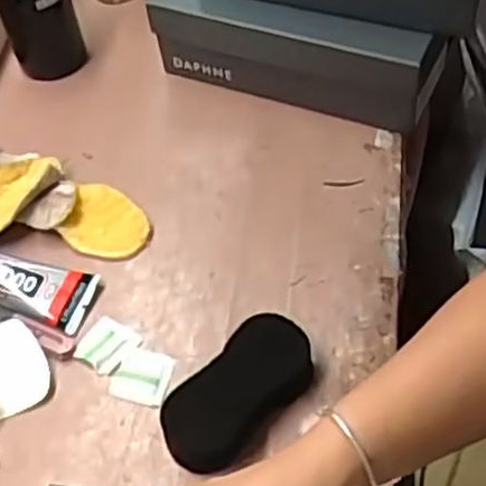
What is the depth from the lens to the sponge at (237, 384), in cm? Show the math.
Opposite edges: (301, 328), (172, 458)
Physical size parallel to the image plane: about 14.2 cm
Size in the image = sqrt((301 - 172)^2 + (458 - 328)^2) = 183 px
Focal length: about 770 px
Distance from the camera = focal length * physical size / size in the image = 770 * 14.2 / 183 = 59.7 cm
